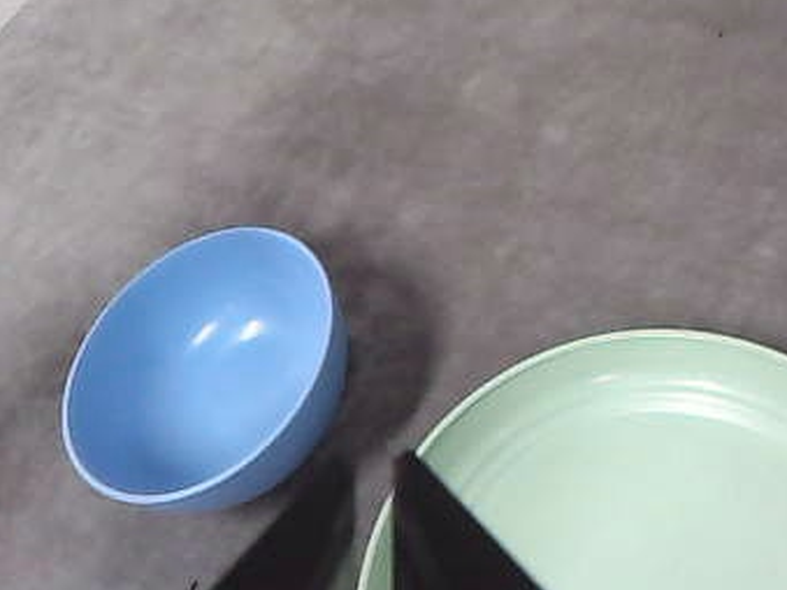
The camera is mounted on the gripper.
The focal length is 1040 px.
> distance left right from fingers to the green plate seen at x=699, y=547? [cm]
11.4 cm right.
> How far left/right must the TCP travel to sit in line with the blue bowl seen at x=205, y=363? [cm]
8.0 cm left.
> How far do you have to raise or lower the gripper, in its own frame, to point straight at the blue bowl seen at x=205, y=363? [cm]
17.1 cm down.
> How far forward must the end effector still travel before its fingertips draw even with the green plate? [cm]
Roughly 19.6 cm.
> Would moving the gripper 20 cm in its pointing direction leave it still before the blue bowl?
Yes.
